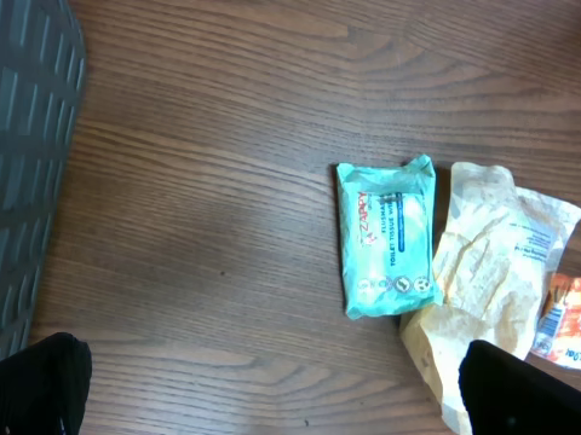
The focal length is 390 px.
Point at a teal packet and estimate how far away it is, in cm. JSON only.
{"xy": [386, 193], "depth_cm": 30.6}
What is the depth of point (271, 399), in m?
0.338
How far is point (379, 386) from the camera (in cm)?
34.8
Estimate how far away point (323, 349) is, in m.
0.339
